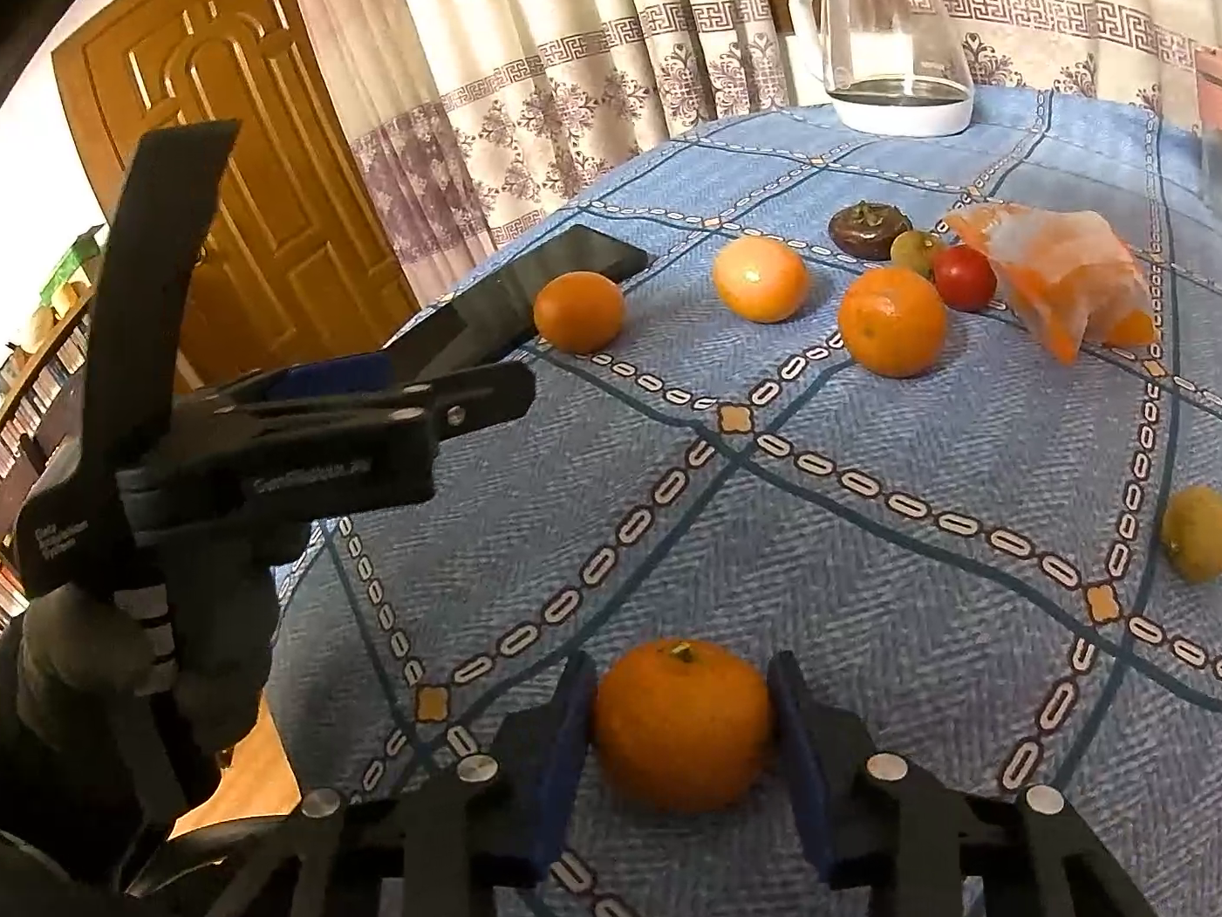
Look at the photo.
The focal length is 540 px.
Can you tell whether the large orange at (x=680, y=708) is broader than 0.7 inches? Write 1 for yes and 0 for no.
1
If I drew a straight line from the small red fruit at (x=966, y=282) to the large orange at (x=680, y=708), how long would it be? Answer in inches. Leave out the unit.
7.7
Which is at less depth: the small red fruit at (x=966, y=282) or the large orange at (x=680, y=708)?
large orange
